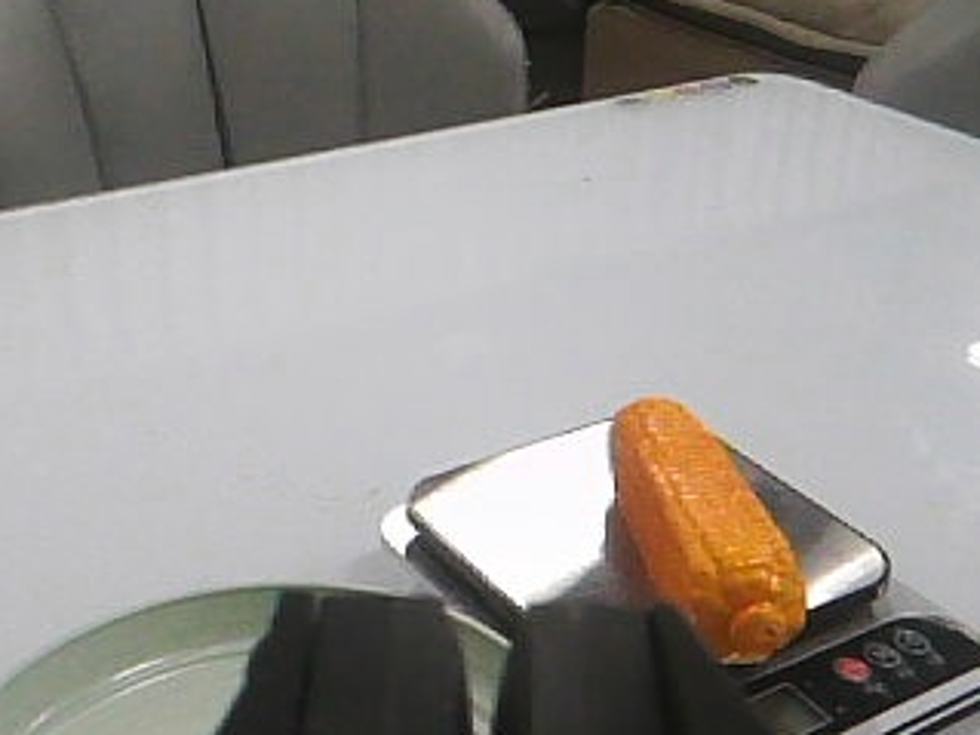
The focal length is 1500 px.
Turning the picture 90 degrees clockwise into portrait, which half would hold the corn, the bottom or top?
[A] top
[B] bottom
[B] bottom
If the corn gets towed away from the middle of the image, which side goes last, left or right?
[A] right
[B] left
[B] left
